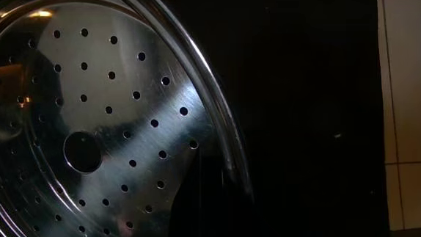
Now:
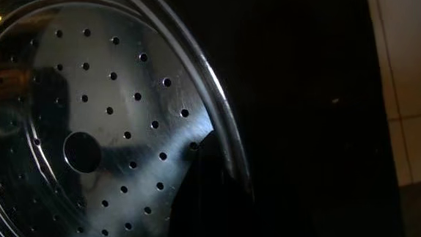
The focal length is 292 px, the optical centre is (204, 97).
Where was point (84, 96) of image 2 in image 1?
moved
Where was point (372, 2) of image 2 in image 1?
[382, 46]
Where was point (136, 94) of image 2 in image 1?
moved
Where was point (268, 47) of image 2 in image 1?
[278, 75]
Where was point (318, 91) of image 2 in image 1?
[321, 125]
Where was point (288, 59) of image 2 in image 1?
[295, 89]
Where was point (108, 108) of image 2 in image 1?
moved
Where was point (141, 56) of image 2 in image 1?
moved
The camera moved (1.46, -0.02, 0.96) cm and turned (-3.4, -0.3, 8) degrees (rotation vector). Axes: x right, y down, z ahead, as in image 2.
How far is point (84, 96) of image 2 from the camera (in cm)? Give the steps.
Same point in image 1: it moved, so can't triangulate
Depth by eye ≈ 18.2 cm
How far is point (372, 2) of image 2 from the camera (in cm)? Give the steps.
Same point in image 1: (382, 46)
Lens distortion: small
Without the rotation = (382, 46) rotated by (3.4, 0.3, -8) degrees = (377, 3)
Parallax in x = 377 - 372 = 5 px, too small to triangulate
Depth by eye ≈ 54.6 cm
